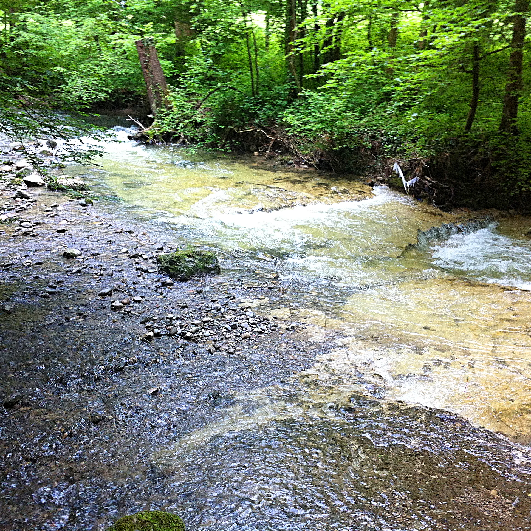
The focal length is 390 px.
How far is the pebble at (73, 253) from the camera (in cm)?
593.4
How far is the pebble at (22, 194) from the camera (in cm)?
808.6
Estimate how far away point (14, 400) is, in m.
3.197
